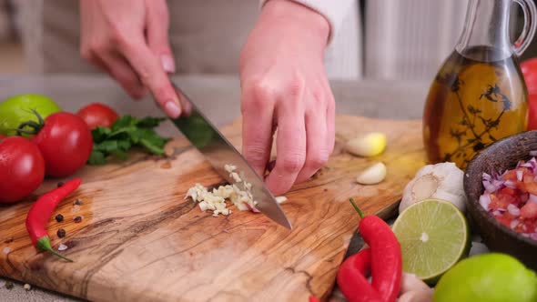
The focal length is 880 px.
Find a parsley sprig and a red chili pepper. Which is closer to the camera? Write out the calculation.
Parsley sprig: pixel (126, 138), depth ~ 76.4 cm
Red chili pepper: pixel (45, 216), depth ~ 65.2 cm
Comparison: 65.2 < 76.4
Answer: red chili pepper
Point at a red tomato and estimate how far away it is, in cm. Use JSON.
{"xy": [64, 144], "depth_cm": 70.1}
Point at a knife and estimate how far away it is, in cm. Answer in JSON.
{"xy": [226, 156], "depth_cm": 69.3}
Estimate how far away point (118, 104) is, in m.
0.907
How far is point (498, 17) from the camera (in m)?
0.657
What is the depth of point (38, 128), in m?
0.712
